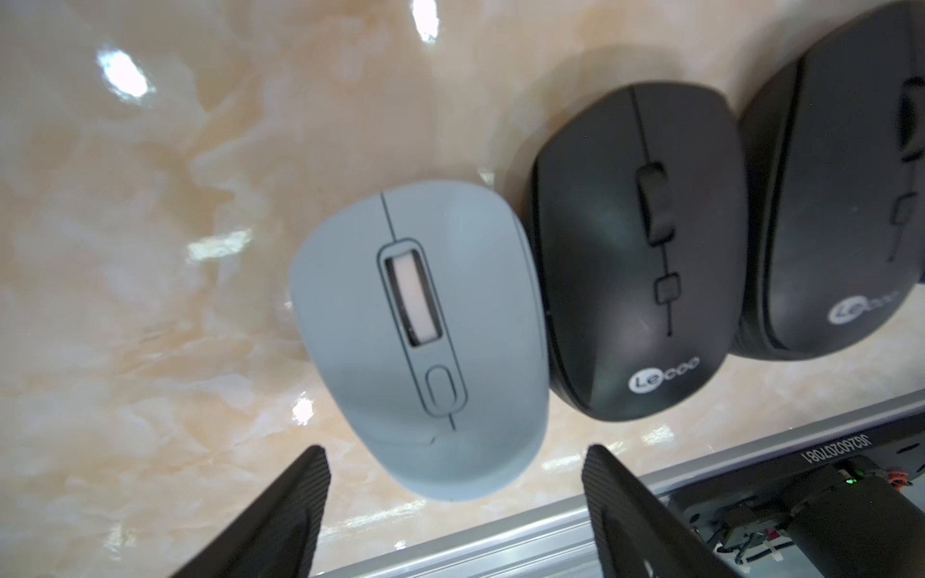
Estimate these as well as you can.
- sideways move to the light blue mouse @ (426,340): Left: 7 mm
